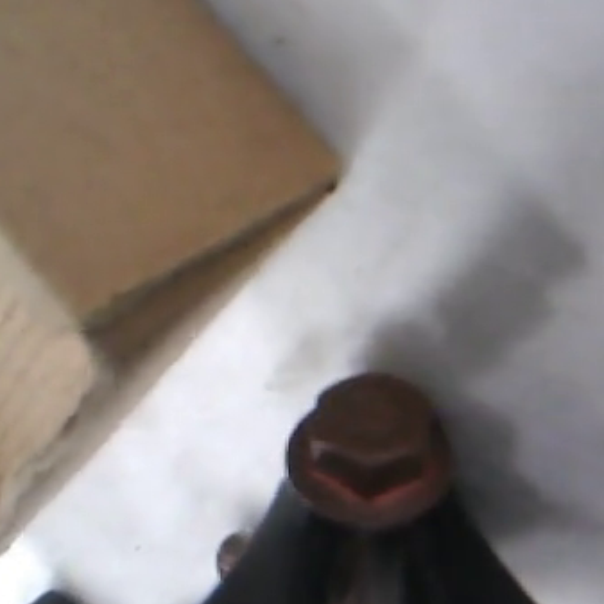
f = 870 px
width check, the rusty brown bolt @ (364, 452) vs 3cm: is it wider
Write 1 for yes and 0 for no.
0
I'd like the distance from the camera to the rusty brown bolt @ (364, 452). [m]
0.100m
